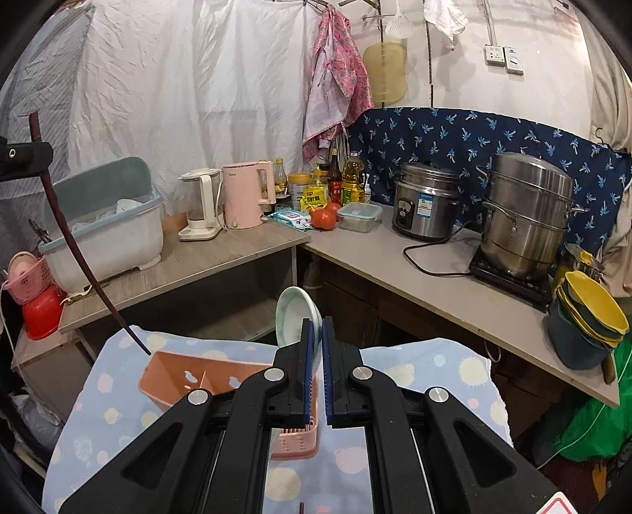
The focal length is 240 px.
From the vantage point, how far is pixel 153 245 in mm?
567

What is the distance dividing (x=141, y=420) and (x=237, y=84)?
44.33 inches

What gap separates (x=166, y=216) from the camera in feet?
2.614

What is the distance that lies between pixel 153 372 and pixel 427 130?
1.196 meters

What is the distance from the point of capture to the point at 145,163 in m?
0.549

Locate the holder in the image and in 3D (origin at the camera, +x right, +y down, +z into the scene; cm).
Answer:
(205, 379), at (-12.9, 13.0, 23.8)

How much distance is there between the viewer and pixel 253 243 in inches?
28.86

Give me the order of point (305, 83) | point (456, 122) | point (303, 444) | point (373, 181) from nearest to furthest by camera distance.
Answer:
point (303, 444), point (456, 122), point (305, 83), point (373, 181)

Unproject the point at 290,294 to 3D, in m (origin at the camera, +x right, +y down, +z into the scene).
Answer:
(-0.016, 0.016, 0.139)

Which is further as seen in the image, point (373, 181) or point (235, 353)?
point (373, 181)

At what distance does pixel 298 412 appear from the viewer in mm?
64

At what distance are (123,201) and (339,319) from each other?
92.9cm

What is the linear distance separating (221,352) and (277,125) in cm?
97.4

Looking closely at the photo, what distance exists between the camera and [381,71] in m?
0.986

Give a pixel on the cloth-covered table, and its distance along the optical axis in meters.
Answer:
(414, 375), 0.350 meters

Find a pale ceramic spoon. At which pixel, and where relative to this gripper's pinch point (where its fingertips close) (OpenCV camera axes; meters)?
(292, 312), offset (-0.016, -0.009, 0.014)

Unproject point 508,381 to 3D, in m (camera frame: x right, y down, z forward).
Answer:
(0.552, 0.334, 0.490)

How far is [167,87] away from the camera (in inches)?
22.22

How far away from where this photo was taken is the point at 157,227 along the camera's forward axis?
56.5 centimetres

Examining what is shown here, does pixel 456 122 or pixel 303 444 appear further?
pixel 456 122
